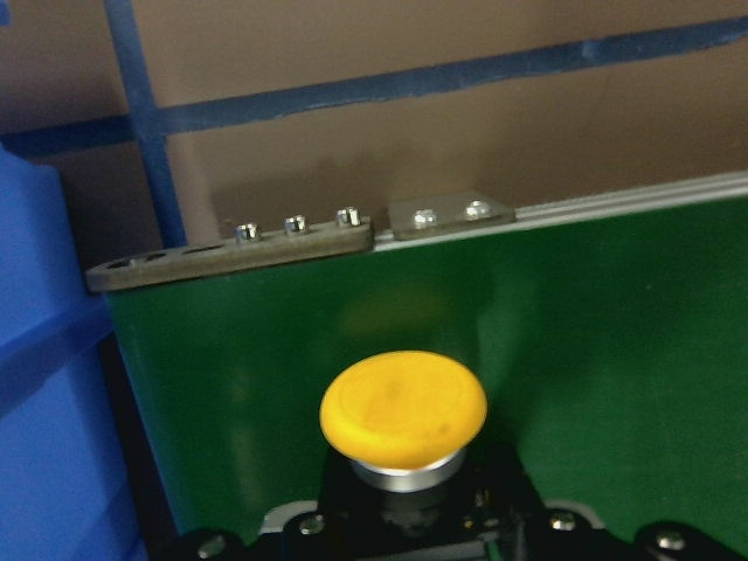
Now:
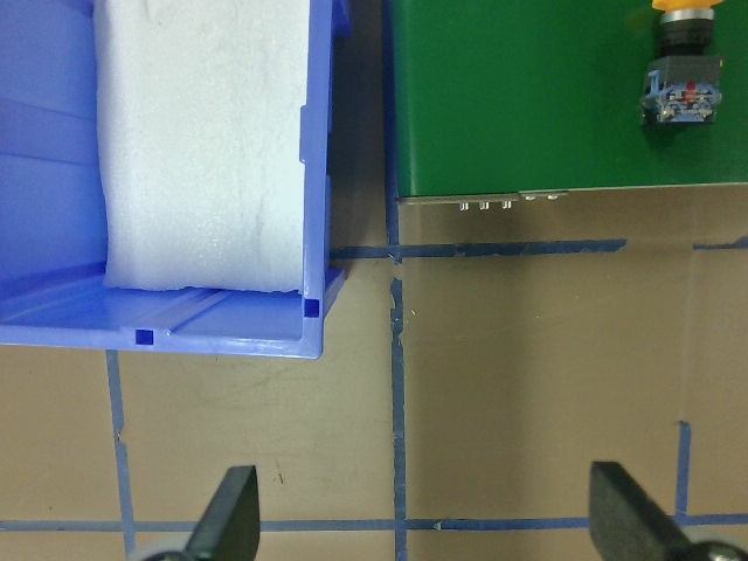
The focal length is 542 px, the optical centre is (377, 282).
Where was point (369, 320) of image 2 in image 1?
out of view
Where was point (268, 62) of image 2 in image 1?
out of view
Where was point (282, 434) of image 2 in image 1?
out of view
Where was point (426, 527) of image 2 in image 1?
out of view
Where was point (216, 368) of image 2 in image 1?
out of view
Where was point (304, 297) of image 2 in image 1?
out of view
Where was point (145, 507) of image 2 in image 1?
out of view
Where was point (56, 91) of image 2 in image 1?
out of view
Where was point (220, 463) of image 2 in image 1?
out of view
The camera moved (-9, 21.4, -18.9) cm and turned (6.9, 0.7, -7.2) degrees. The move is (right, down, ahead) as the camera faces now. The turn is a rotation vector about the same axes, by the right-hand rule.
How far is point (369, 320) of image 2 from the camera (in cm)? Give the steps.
In image 1: out of view, so can't triangulate
Depth ≈ 44.5 cm
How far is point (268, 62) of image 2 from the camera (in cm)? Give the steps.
In image 1: out of view, so can't triangulate
Depth ≈ 38.7 cm
